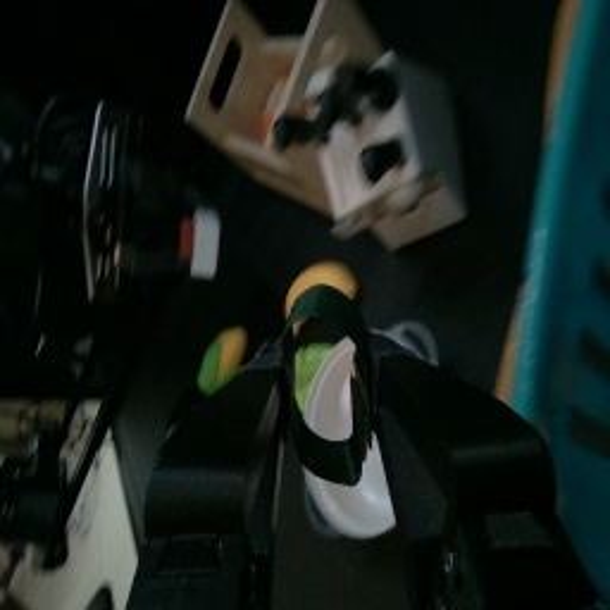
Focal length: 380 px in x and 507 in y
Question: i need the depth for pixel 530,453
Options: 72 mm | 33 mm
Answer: 72 mm

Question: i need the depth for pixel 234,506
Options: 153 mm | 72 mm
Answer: 72 mm

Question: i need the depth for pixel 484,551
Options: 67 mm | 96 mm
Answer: 67 mm

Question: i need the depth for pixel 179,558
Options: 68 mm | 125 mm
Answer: 68 mm

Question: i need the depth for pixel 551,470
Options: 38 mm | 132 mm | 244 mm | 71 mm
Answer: 71 mm

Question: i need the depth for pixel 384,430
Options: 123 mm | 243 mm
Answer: 123 mm

